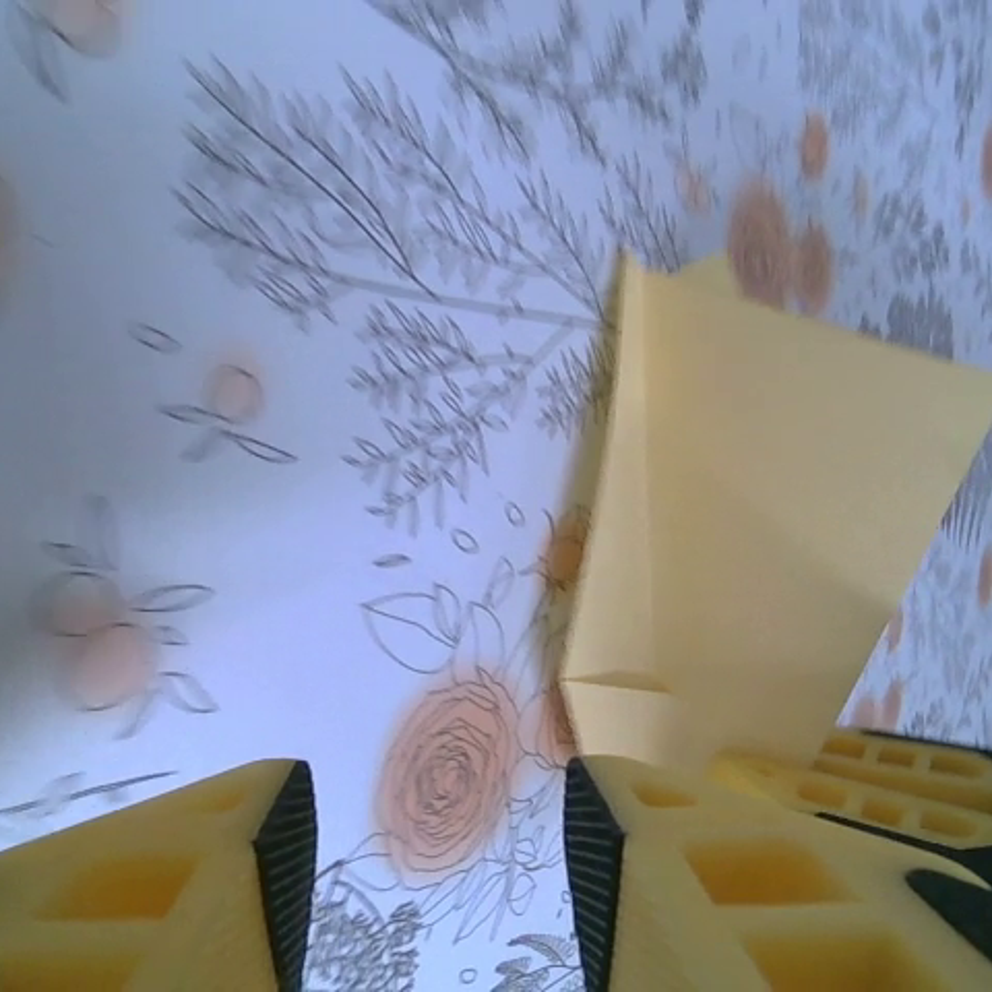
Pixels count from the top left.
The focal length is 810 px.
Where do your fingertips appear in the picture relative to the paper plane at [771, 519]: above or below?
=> below
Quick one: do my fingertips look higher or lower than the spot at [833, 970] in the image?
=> higher
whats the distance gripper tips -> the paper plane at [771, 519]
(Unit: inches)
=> approximately 5.0 inches
